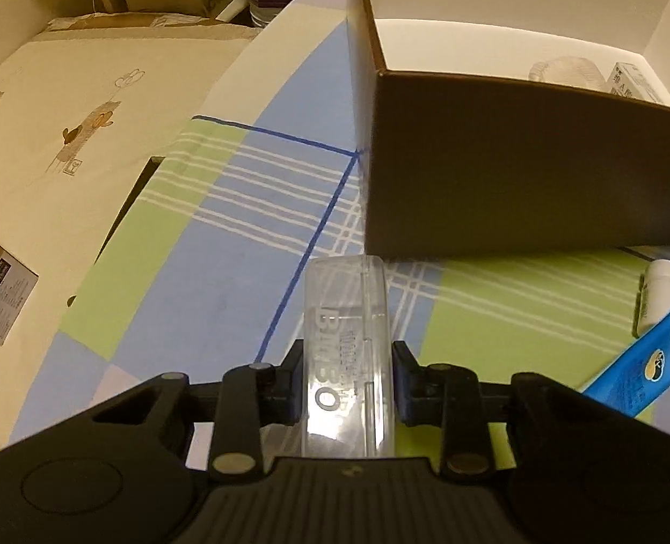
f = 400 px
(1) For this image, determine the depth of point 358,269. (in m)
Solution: 0.139 m
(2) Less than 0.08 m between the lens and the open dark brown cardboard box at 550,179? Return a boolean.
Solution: false
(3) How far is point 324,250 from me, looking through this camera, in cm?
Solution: 21.6 cm
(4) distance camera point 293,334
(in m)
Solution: 0.195 m
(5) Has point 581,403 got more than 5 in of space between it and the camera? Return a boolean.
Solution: false
